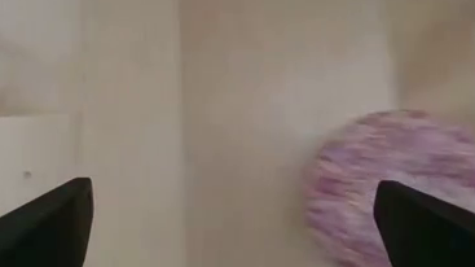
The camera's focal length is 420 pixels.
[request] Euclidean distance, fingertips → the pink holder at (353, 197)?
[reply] 5.6 cm
